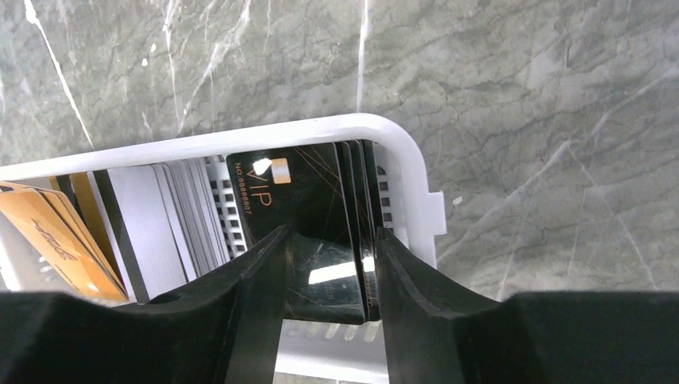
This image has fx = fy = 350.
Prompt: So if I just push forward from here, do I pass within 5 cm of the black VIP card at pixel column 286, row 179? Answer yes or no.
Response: yes

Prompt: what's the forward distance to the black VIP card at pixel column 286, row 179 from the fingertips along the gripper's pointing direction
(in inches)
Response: 0.6 in more.

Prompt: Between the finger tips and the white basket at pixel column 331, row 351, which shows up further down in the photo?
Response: In the photo, the white basket at pixel column 331, row 351 appears further down.

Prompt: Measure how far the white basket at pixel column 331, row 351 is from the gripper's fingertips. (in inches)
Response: It measures 2.1 in.

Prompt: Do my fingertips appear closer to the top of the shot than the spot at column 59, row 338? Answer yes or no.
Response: Yes.

